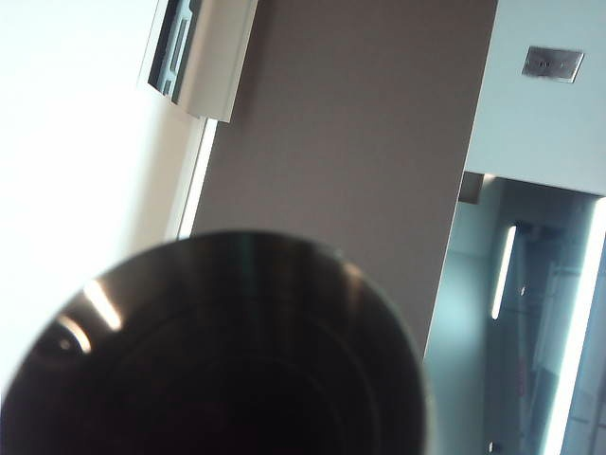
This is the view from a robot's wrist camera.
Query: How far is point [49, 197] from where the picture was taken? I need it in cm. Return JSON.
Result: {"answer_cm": 35.9}
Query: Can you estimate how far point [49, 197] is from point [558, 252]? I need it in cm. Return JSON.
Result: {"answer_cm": 260.3}
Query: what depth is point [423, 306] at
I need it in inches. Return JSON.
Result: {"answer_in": 18.8}
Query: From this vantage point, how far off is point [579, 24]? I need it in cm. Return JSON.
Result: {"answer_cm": 143.4}
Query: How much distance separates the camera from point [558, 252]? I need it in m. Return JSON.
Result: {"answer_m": 2.404}
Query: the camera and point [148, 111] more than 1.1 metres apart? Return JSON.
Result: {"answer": false}
